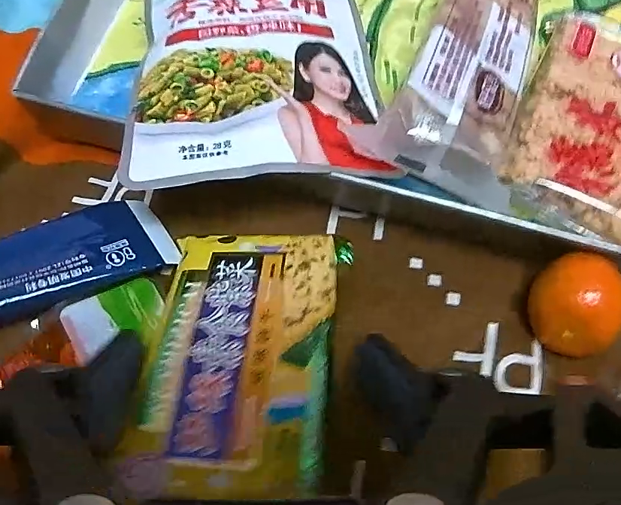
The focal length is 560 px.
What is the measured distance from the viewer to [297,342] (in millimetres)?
154

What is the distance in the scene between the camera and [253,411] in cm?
14.2

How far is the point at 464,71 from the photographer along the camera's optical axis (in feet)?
0.583

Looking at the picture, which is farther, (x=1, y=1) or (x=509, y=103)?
(x=1, y=1)

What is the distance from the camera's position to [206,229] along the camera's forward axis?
0.202 meters

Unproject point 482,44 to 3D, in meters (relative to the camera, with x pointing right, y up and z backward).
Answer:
(0.063, 0.072, -0.185)

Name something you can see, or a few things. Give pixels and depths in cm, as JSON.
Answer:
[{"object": "yellow packet", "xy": [245, 355], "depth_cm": 15.2}, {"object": "blue packet", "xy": [4, 286], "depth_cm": 17.1}, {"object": "small orange fruit", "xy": [578, 304], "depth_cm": 15.9}, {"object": "white-and-green pouch", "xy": [245, 62], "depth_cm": 20.0}, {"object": "metal tray", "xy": [88, 9], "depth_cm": 23.3}]

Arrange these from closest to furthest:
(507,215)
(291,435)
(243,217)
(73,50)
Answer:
1. (291,435)
2. (507,215)
3. (243,217)
4. (73,50)

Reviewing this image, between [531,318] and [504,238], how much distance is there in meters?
0.028

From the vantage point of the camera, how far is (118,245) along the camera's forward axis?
7.45 inches

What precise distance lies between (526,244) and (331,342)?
0.073 m

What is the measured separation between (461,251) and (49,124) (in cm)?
17.5

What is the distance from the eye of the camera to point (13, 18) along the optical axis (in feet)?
0.802

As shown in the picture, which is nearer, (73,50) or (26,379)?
(26,379)

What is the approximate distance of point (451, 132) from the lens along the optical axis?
16.8 cm

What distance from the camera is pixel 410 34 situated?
0.774 feet

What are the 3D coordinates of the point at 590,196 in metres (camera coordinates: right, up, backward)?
(0.098, 0.018, -0.178)
